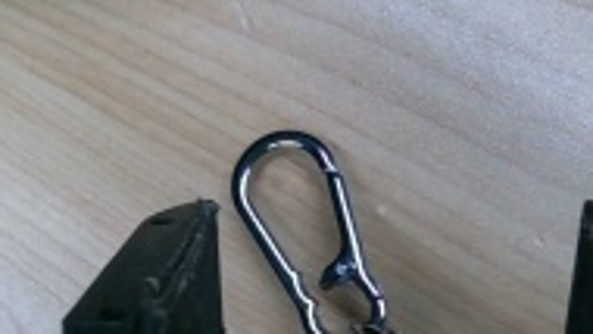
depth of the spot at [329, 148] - 14.1 cm
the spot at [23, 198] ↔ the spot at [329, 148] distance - 6.3 cm
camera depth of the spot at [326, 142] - 14.1 cm
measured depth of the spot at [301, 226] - 13.9 cm
